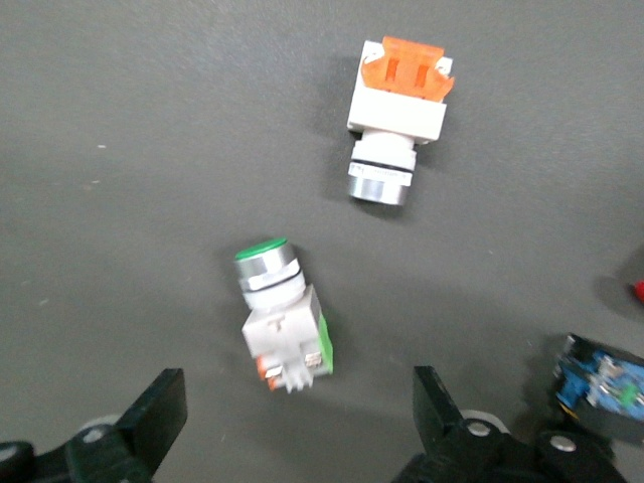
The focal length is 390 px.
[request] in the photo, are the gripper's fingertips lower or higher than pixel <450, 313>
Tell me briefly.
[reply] In the photo, the gripper's fingertips appear lower than pixel <450, 313>.
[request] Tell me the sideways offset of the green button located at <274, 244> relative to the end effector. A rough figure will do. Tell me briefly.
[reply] Maybe 1 cm to the left.
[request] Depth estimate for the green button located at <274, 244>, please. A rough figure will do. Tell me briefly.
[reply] Its depth is about 17 cm.
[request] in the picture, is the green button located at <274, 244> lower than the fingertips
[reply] No.
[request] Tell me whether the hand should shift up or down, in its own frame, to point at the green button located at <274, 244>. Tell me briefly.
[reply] Move the gripper up.
